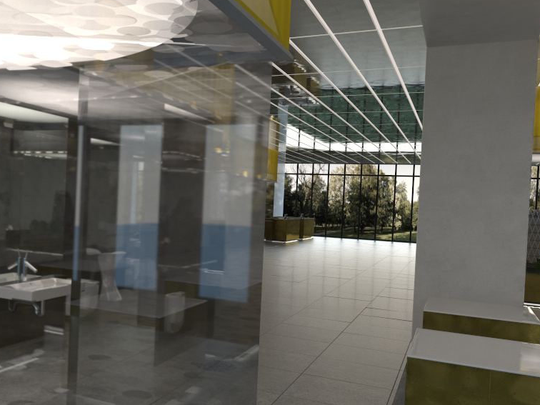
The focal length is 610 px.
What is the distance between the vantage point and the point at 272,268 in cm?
2437

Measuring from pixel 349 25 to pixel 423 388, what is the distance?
8.08 m

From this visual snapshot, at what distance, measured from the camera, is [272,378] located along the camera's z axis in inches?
354

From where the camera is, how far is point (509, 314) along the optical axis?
9.23 metres

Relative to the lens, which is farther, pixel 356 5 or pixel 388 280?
pixel 388 280

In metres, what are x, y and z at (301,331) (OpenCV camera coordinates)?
(0.55, 2.53, 12.54)

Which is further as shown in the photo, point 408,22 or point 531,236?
point 531,236

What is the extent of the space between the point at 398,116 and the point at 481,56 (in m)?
13.1

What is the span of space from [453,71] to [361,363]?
209 inches

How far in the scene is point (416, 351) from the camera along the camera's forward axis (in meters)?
6.30

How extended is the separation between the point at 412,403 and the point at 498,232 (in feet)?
20.6

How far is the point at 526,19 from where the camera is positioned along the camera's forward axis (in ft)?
34.4

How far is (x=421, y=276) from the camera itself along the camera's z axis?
12.0 metres

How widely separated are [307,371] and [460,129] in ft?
16.8

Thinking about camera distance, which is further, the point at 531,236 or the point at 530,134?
the point at 531,236

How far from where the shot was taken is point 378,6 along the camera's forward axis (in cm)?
1133

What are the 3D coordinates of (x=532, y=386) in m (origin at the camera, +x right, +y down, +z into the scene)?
(2.08, 1.53, 5.87)

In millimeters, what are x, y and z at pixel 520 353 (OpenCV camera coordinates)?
(2269, 1445, 6682)

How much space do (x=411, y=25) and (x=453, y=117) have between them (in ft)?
6.53

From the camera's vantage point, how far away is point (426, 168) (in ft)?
39.4

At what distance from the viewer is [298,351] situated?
35.5 feet

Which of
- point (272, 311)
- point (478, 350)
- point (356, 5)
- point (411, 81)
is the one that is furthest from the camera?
point (411, 81)

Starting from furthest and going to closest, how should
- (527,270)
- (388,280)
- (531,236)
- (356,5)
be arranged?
(388,280), (531,236), (527,270), (356,5)
